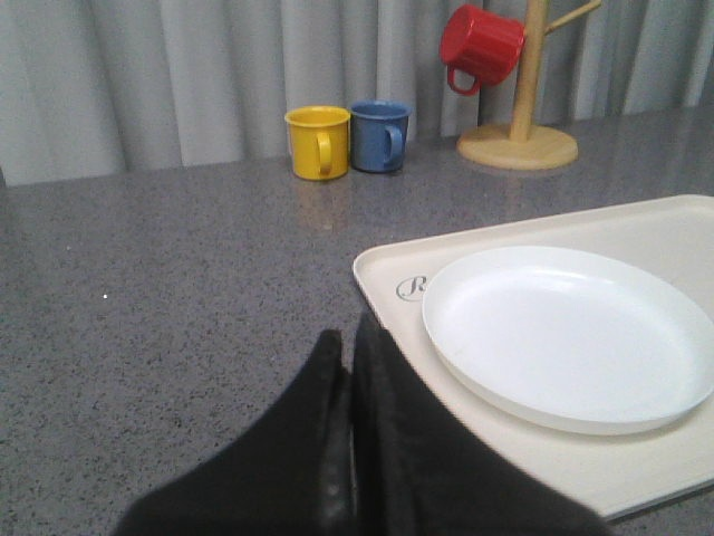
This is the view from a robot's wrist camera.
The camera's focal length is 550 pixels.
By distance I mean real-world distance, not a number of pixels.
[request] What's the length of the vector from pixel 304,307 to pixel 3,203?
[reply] 39.4 cm
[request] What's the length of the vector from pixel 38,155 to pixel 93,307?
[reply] 30.3 cm
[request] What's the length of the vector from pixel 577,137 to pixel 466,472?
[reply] 76.2 cm
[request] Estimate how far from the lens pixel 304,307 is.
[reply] 41.0 cm
